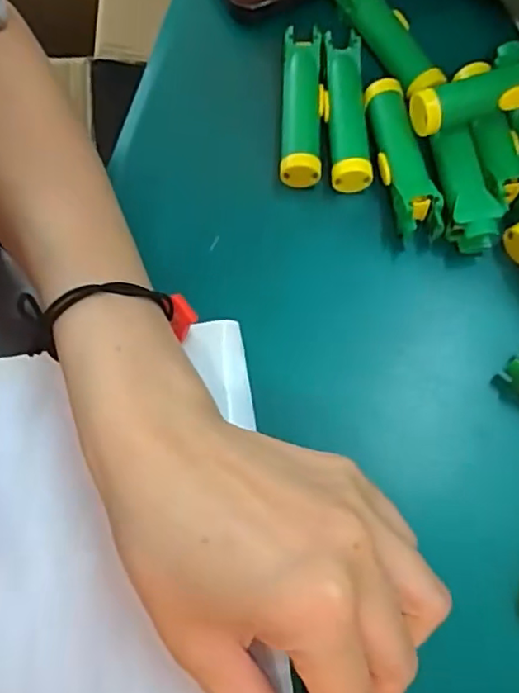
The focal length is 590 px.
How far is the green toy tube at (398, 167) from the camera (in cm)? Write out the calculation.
Edge pixels: (381, 78), (434, 237)
True size ≈ 8.1 cm
Size in pixels = √((434 - 381)² + (237 - 78)²) = 168 px
Depth = focal length × true size / size in pixels = 590 × 8.1 / 168 = 28.4 cm
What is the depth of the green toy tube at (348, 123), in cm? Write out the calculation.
Edge pixels: (351, 35), (359, 193)
True size ≈ 7.7 cm
Size in pixels = √((359 - 351)² + (193 - 35)²) = 158 px
Depth = focal length × true size / size in pixels = 590 × 7.7 / 158 = 28.8 cm
